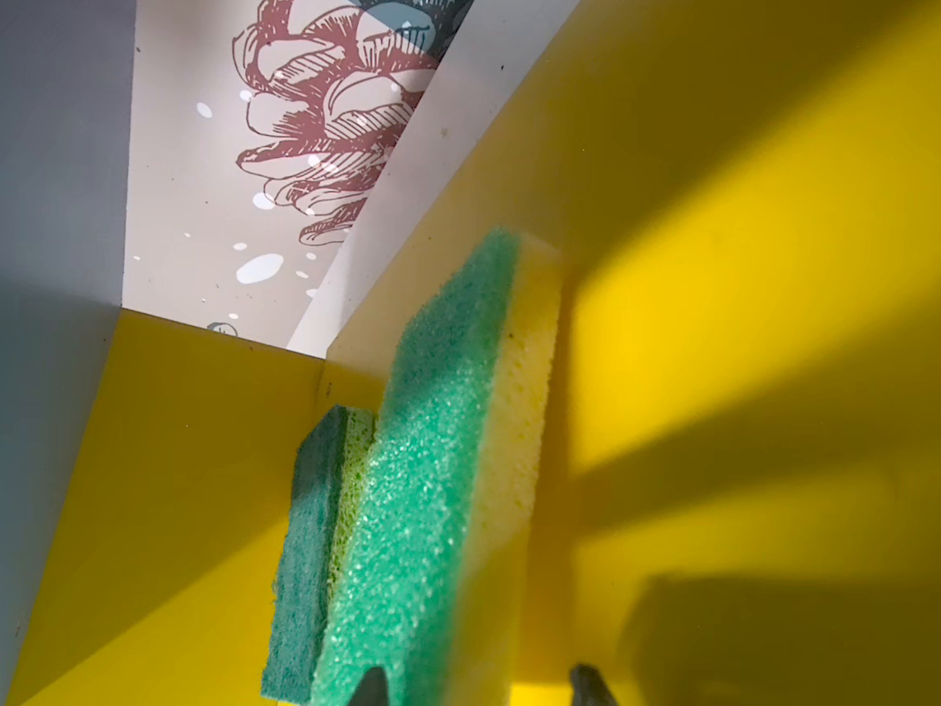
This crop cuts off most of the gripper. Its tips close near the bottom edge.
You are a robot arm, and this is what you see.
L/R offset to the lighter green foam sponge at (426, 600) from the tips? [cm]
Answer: 1.1 centimeters left.
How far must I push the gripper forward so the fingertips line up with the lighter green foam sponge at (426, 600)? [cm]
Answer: ~1.9 centimeters.
